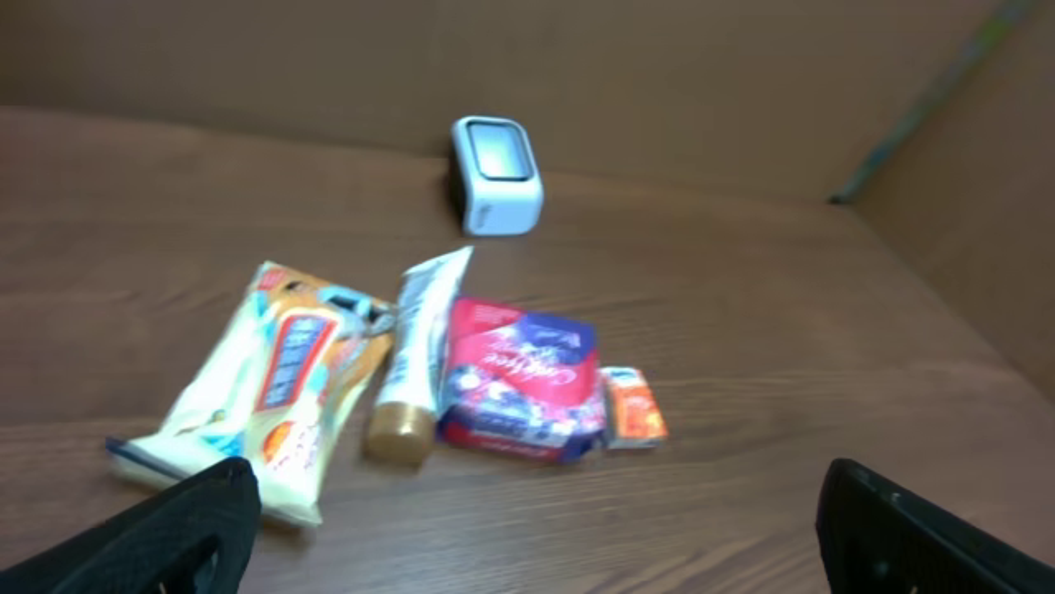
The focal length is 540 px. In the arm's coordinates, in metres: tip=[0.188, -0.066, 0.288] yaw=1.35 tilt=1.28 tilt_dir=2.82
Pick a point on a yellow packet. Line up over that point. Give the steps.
Yellow packet: pixel (261, 410)
Going straight down, the gripper lands: below the picture
Error right in the picture ~ -0.102 m
Error up in the picture ~ 0.169 m
Picture right, in the arm's axes = (cos(yaw), sin(yaw)) = (cos(1.35), sin(1.35)) = (0.219, 0.976)
Picture up, in the arm's axes = (-sin(yaw), cos(yaw)) = (-0.976, 0.219)
Move = error right * picture right + error up * picture up = -0.102 * (0.219, 0.976) + 0.169 * (-0.976, 0.219) = (-0.187, -0.063) m
New position = tip + move = (0.188, -0.066) + (-0.187, -0.063) = (0.001, -0.129) m
Distance to move = sqrt((-0.187)**2 + (-0.063)**2) = 0.197 m
Lined up before moving (within 0.02 m)? 0.197 >= 0.02, so no
